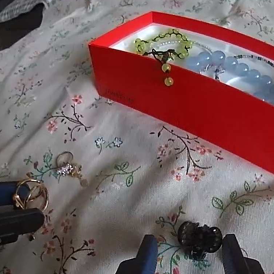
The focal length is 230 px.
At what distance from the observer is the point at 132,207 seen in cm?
14.4

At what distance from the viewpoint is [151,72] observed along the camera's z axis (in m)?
0.159

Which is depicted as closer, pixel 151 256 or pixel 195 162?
pixel 151 256

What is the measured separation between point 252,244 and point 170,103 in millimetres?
116

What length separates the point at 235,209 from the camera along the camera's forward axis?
133 mm

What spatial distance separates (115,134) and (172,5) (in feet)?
1.071

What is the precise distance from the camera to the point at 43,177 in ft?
0.556

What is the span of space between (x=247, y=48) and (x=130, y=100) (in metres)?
0.119

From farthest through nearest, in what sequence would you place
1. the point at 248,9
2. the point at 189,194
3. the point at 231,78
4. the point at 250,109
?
the point at 248,9
the point at 231,78
the point at 189,194
the point at 250,109

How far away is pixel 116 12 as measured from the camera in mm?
391

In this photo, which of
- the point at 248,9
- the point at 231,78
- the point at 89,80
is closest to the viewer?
the point at 231,78

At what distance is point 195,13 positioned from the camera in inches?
13.82

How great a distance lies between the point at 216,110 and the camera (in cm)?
14.4

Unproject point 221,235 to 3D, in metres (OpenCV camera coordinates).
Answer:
(0.047, 0.056, 0.114)

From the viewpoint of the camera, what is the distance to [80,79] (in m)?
0.237

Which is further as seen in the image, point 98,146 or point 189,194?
point 98,146

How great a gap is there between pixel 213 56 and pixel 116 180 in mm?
123

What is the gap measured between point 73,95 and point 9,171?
0.307 feet

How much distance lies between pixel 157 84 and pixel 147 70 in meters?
0.013

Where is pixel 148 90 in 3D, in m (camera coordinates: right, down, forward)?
(0.008, -0.036, 0.174)

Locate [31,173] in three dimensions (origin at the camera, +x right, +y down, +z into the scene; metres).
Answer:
(-0.089, 0.026, 0.172)

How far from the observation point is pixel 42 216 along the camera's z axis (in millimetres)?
140

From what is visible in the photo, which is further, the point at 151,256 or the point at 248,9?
the point at 248,9
